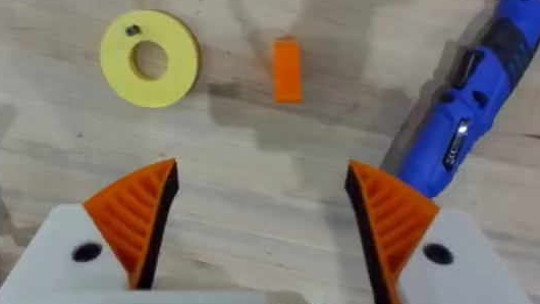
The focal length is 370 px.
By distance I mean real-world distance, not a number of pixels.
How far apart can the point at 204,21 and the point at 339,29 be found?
0.124 m

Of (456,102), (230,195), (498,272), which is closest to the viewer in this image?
(498,272)

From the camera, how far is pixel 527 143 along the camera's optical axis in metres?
0.383

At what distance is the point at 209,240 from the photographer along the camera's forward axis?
423 mm

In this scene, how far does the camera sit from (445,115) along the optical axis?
33.4cm

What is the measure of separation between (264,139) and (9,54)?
259mm

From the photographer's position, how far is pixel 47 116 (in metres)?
0.367

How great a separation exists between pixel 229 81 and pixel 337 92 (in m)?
0.104

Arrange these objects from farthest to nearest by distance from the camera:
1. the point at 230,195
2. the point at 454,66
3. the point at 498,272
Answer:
the point at 230,195 → the point at 454,66 → the point at 498,272

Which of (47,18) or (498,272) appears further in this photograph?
(47,18)

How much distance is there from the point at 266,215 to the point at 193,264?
10.9 centimetres

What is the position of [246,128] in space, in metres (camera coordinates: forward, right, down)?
(0.374, -0.024, -0.024)

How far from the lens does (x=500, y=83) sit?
12.62 inches

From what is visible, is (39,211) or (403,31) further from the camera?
(39,211)

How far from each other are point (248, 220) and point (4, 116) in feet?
0.902

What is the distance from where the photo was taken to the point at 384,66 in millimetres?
353

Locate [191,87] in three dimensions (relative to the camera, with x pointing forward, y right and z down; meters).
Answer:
(0.346, -0.074, -0.061)

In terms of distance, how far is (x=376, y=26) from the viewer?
0.340 m

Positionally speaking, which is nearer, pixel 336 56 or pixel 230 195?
pixel 336 56

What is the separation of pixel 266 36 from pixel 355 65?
0.087 m

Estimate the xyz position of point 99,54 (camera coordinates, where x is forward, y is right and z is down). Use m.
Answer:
(0.345, -0.162, -0.093)

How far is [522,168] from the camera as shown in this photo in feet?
1.291

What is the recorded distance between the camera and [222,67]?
35.1 centimetres
